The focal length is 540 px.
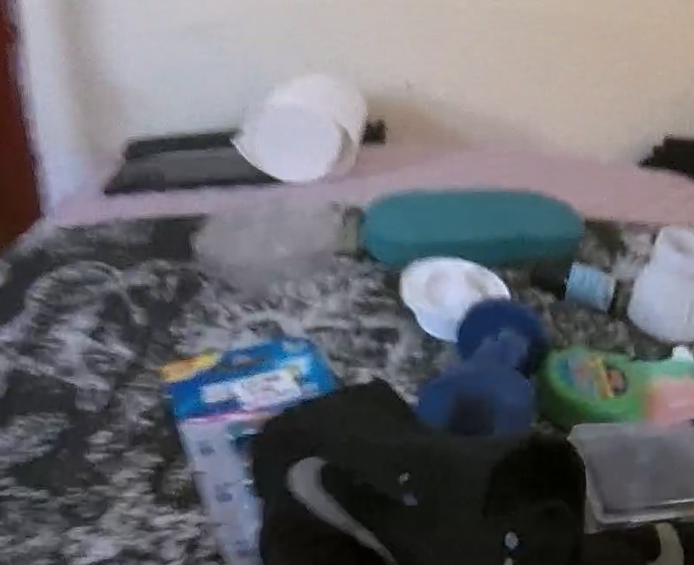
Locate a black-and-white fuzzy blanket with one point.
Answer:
(16,352)

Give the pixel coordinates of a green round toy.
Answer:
(593, 383)

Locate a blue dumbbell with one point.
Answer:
(488,370)

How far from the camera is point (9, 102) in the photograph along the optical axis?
67.7 cm

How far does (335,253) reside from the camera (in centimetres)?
44.5

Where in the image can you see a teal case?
(471, 225)

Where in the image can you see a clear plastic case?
(655, 475)

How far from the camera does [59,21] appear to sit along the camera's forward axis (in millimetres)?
644

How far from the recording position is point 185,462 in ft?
0.904

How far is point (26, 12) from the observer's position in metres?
0.631

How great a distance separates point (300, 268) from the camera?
1.419 feet

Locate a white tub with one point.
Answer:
(304,129)

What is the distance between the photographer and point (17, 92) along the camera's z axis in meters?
0.674
